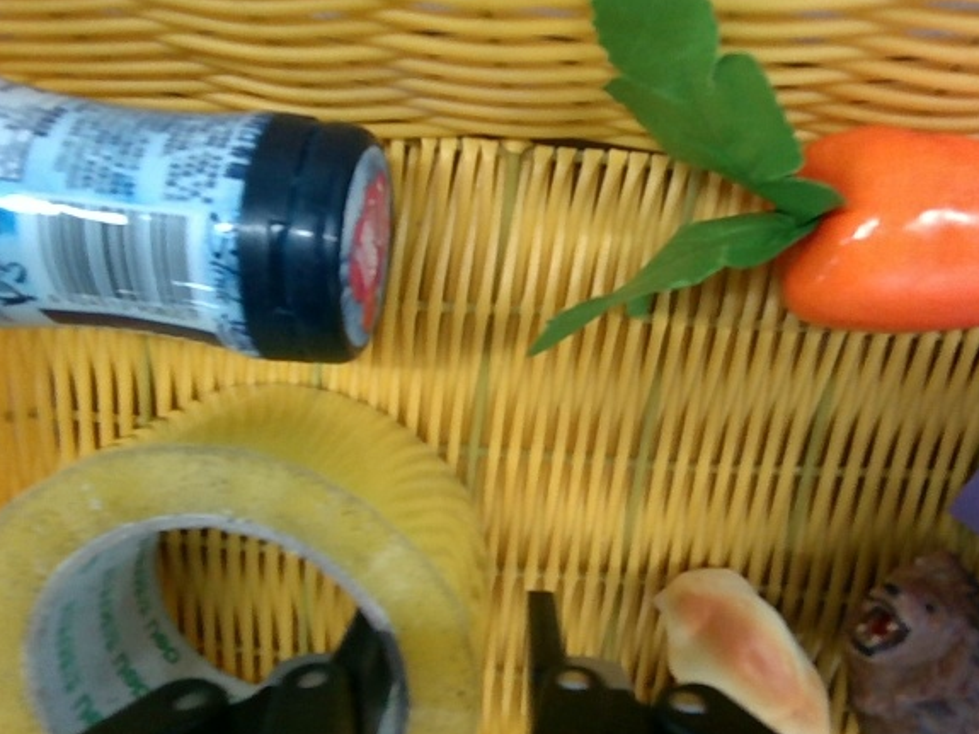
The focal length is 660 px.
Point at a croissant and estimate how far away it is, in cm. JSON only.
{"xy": [744, 654], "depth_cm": 16.0}
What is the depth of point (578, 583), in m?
0.184
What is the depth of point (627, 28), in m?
0.114
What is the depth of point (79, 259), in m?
0.115
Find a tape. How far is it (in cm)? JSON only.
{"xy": [283, 475], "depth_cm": 12.7}
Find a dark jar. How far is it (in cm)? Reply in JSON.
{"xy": [164, 235], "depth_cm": 11.3}
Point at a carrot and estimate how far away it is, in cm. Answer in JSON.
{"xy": [930, 229], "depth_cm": 12.4}
